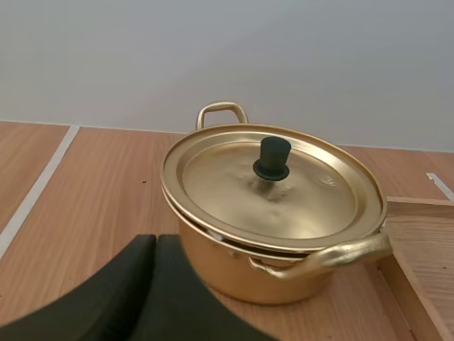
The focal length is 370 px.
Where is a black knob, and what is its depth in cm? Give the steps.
Position in the image: (272, 157)
Edges: (270, 181), (273, 136)
Size in the image = √((273 - 270)² + (181 - 136)²) = 45 px
Actual size ≈ 3.4 cm
Depth = focal length × actual size / size in the image = 370 × 3.4 / 45 = 28.0 cm
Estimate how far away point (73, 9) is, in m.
0.414
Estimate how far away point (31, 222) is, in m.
0.328
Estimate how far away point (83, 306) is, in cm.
7.1
